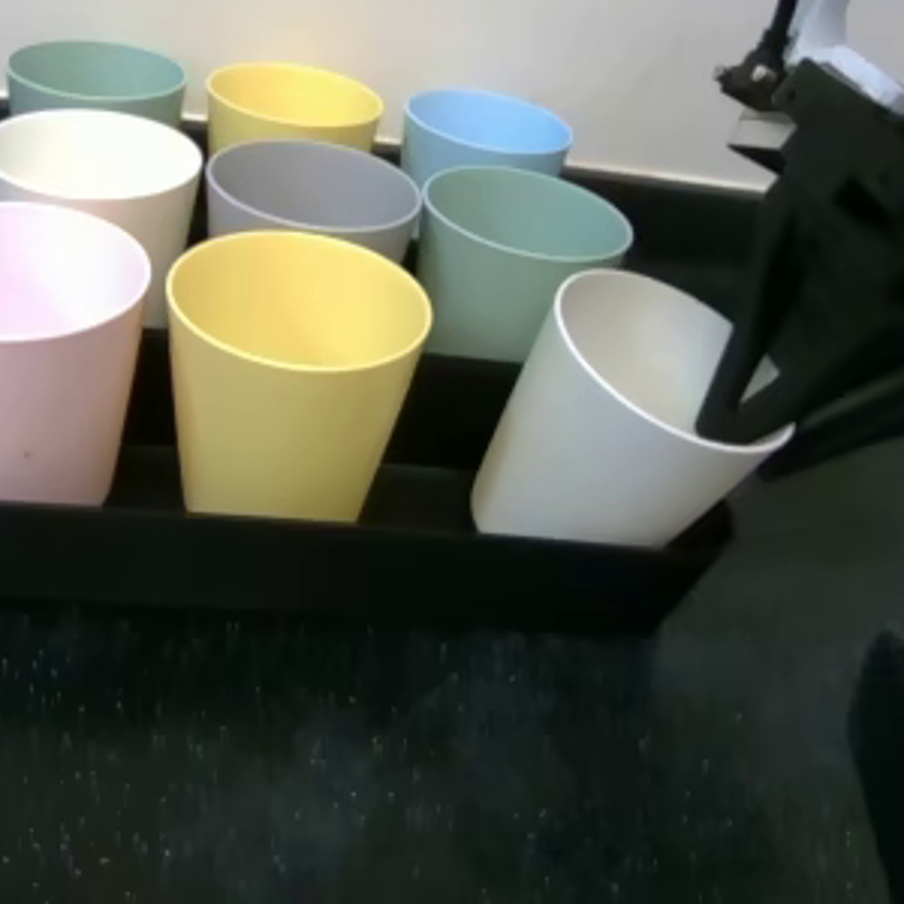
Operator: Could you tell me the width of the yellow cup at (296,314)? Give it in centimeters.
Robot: 6.4 centimetres or so.
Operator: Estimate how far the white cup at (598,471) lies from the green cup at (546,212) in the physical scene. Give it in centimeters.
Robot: Roughly 14.4 centimetres.
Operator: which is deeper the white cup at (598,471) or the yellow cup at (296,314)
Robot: The yellow cup is further away.
